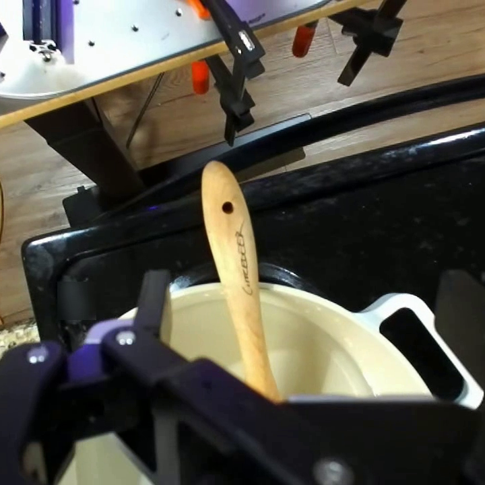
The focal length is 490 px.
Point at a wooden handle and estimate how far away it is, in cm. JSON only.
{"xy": [228, 230], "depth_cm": 24.4}
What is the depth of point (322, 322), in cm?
30.3
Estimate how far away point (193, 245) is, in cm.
39.9
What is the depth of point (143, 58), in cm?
42.6
